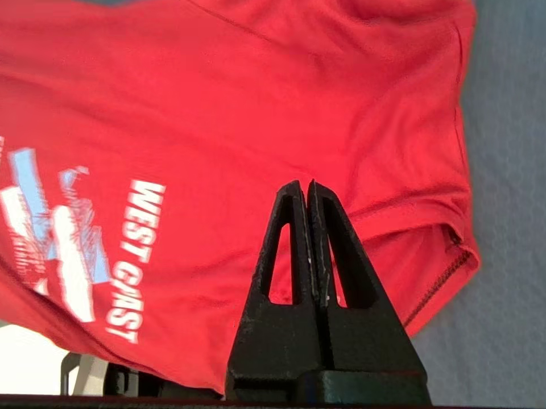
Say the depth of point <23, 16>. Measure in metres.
0.295 metres
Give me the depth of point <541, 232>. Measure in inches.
8.4 inches
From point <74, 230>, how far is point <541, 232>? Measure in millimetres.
331 millimetres
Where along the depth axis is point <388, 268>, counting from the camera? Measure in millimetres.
225 millimetres
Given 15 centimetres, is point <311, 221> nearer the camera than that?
Yes
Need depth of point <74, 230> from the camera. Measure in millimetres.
299 millimetres
